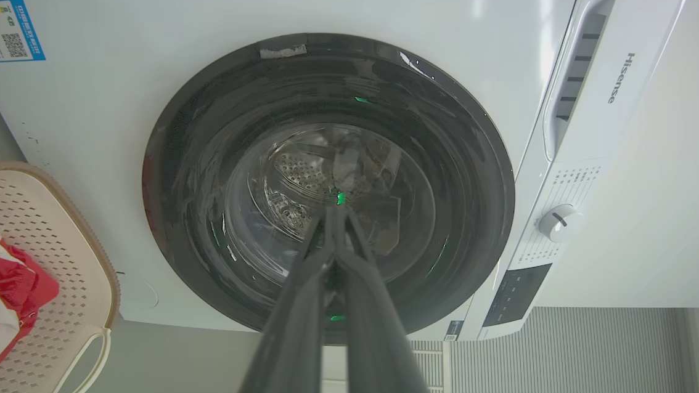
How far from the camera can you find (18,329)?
1.225ft

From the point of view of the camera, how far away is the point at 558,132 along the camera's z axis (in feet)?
1.292

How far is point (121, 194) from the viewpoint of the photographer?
0.452 meters

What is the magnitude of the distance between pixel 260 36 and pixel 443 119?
0.223m

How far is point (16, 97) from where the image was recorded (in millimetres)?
380

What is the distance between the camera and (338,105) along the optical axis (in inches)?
13.86

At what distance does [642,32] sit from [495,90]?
0.559 ft

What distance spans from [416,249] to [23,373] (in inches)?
23.24

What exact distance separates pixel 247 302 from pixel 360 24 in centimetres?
44.6

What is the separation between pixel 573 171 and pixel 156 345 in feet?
3.241

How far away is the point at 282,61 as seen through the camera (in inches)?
12.26

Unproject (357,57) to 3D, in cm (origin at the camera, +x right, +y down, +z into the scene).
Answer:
(0.9, -14.3, 31.1)

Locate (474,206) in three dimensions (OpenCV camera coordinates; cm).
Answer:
(16.7, 1.3, 41.1)

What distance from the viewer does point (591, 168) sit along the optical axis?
42.8cm

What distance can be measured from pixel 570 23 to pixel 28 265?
766 millimetres

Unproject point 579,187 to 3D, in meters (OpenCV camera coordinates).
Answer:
(0.338, -0.013, 0.448)

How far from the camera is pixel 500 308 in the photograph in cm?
59.6

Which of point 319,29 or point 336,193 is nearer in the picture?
point 319,29

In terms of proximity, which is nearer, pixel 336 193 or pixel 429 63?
pixel 429 63

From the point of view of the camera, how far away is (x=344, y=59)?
1.026ft
